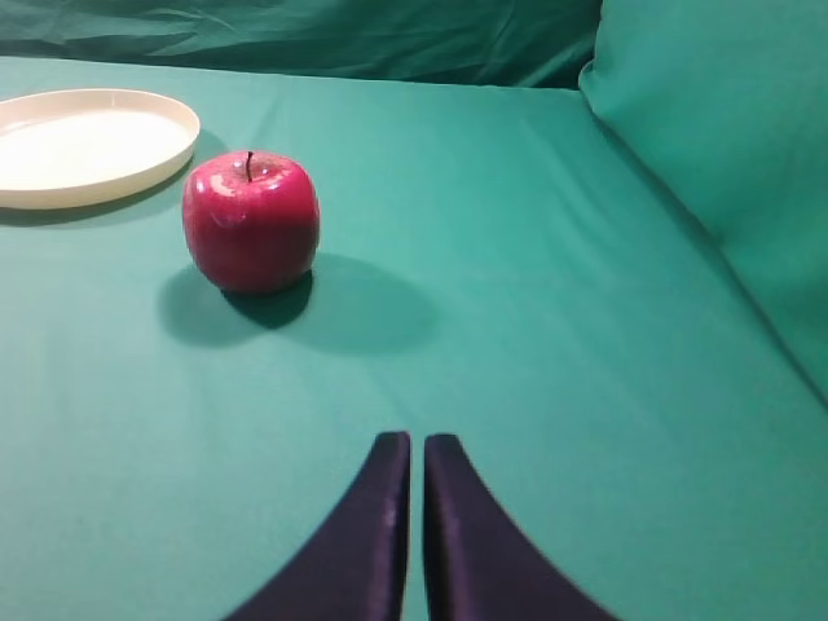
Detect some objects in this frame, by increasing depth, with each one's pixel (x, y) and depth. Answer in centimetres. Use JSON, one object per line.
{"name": "red apple", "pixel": [251, 221], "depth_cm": 32.9}
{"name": "beige plate", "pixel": [60, 149], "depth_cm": 50.1}

